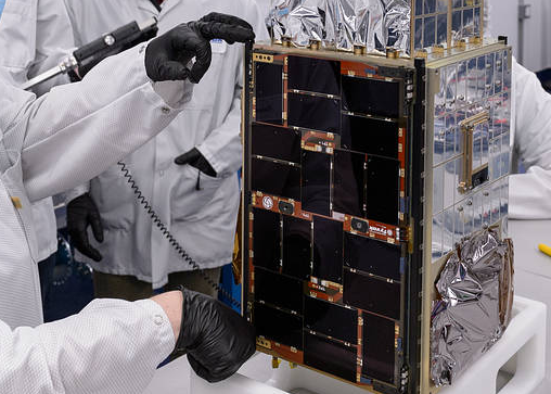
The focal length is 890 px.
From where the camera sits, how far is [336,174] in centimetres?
105

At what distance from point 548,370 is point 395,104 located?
60cm

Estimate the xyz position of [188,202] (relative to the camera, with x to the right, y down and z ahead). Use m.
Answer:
(-0.24, 0.01, 2.39)

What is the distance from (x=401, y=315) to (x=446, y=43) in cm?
31

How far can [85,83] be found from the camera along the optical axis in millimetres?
1344

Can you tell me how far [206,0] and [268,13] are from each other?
132 centimetres

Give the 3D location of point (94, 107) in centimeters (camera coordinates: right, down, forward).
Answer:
(-28, -14, 134)

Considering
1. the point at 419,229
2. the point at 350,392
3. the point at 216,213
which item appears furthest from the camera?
the point at 216,213

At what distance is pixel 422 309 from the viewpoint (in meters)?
1.04

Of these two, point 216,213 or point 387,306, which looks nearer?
point 387,306

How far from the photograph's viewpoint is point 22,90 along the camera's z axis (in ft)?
4.85

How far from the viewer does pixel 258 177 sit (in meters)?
1.12

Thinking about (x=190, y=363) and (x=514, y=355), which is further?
(x=514, y=355)

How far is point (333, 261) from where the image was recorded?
1.07 metres

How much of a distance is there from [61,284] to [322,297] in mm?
2448

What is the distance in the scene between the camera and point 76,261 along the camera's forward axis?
338 cm

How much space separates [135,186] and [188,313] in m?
1.35

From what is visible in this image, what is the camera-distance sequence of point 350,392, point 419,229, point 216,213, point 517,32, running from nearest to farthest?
point 419,229, point 350,392, point 216,213, point 517,32

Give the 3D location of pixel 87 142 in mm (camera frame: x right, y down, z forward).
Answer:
(-289, -83, 1346)

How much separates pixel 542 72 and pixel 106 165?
22.2 feet

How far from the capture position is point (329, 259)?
1.08 meters

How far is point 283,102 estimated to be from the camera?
1074 mm
